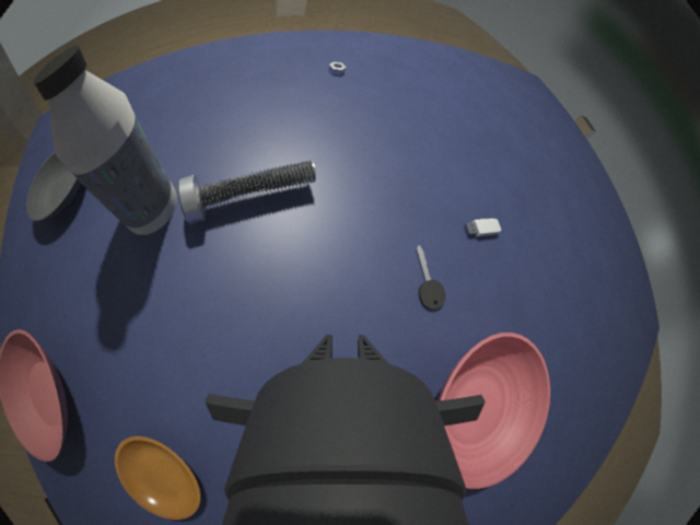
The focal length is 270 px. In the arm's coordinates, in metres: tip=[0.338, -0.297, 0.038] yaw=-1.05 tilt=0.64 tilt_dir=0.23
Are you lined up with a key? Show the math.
Key: at (429, 287)
Spot straight below the gripper: (334, 343)
Gap right in the image ≈ 0.081 m
Gap up in the image ≈ 0.047 m
Image right, in the arm's axes = (cos(yaw), sin(yaw)) = (cos(-1.05), sin(-1.05)) = (0.498, -0.867)
Image up, in the arm's axes = (-sin(yaw), cos(yaw)) = (0.867, 0.498)
Move = gap right × image right + gap up × image up = 0.081 × (0.498, -0.867) + 0.047 × (0.867, 0.498) = (0.081, -0.047) m
Target = tip + move = (0.338, -0.297) + (0.081, -0.047) = (0.419, -0.344) m
Distance to move = √(0.081² + (-0.047)²) = 0.094 m
Lined up (within 0.02 m)? 0.094 ≥ 0.02, so no
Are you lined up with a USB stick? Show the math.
USB stick: at (482, 228)
Spot straight below the gripper: (334, 343)
Gap right in the image ≈ 0.151 m
Gap up in the image ≈ 0.111 m
Image right, in the arm's axes = (cos(yaw), sin(yaw)) = (cos(-1.05), sin(-1.05)) = (0.498, -0.867)
Image up, in the arm's axes = (-sin(yaw), cos(yaw)) = (0.867, 0.498)
Move = gap right × image right + gap up × image up = 0.151 × (0.498, -0.867) + 0.111 × (0.867, 0.498) = (0.171, -0.076) m
Target = tip + move = (0.338, -0.297) + (0.171, -0.076) = (0.509, -0.373) m
Distance to move = √(0.171² + (-0.076)²) = 0.187 m
Lined up (within 0.02 m)? 0.187 ≥ 0.02, so no
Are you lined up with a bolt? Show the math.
Bolt: at (228, 188)
Spot straight below the gripper: (334, 343)
Gap right in the image ≈ -0.091 m
Gap up in the image ≈ 0.109 m
Image right, in the arm's axes = (cos(yaw), sin(yaw)) = (cos(-1.05), sin(-1.05)) = (0.498, -0.867)
Image up, in the arm's axes = (-sin(yaw), cos(yaw)) = (0.867, 0.498)
Move = gap right × image right + gap up × image up = -0.091 × (0.498, -0.867) + 0.109 × (0.867, 0.498) = (0.049, 0.133) m
Target = tip + move = (0.338, -0.297) + (0.049, 0.133) = (0.387, -0.164) m
Distance to move = √(0.049² + 0.133²) = 0.142 m
Lined up (within 0.02 m)? 0.142 ≥ 0.02, so no
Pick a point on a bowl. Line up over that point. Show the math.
Bowl: at (504, 411)
Spot straight below the gripper: (334, 343)
Gap right in the image ≈ 0.167 m
Gap up in the image ≈ -0.079 m
Image right, in the arm's axes = (cos(yaw), sin(yaw)) = (cos(-1.05), sin(-1.05)) = (0.498, -0.867)
Image up, in the arm's axes = (-sin(yaw), cos(yaw)) = (0.867, 0.498)
Move = gap right × image right + gap up × image up = 0.167 × (0.498, -0.867) + (-0.079) × (0.867, 0.498) = (0.015, -0.184) m
Target = tip + move = (0.338, -0.297) + (0.015, -0.184) = (0.353, -0.481) m
Distance to move = √(0.015² + (-0.184)²) = 0.185 m
Lined up before moving (within 0.02 m)? 0.185 ≥ 0.02, so no
